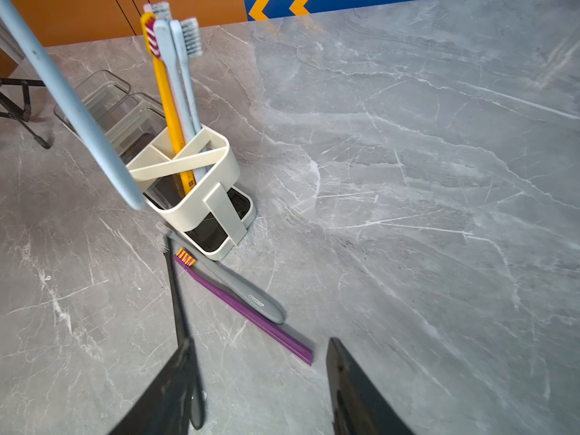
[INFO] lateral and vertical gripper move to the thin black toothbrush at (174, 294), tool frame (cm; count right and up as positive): -9.7, -10.7
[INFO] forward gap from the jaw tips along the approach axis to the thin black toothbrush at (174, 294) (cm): 14.0
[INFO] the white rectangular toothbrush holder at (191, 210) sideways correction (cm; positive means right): -5.8
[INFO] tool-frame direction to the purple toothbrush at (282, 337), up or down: down
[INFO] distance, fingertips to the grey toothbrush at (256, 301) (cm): 15.9
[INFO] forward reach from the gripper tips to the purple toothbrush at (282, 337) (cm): 9.1
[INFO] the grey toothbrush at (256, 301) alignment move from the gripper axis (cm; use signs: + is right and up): -0.6, -10.0
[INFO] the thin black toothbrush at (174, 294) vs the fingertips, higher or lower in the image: higher
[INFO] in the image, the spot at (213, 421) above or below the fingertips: below
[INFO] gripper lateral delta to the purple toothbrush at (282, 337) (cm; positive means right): 1.9
